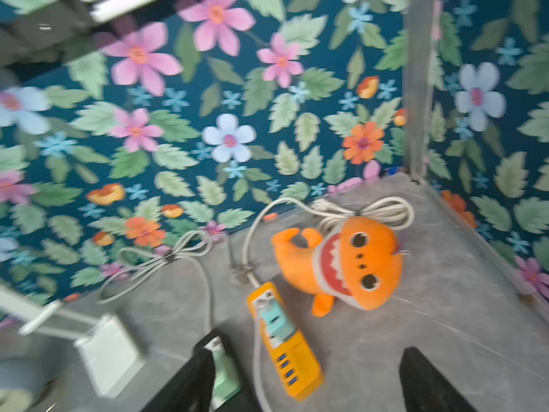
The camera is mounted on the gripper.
- In the photo, does the orange shark plush appear to the left of the hand?
A: Yes B: No
- B
- Determine if the end effector, advanced 100 mm along its pointing direction, would still be short of the orange shark plush.
A: Yes B: No
- A
